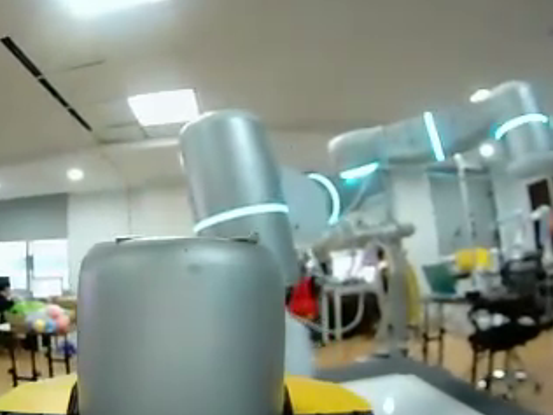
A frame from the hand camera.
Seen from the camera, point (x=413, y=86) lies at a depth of three hundred forty-nine centimetres.
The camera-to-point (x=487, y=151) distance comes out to four hundred eighty-five centimetres.
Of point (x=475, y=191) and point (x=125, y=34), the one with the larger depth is point (x=475, y=191).
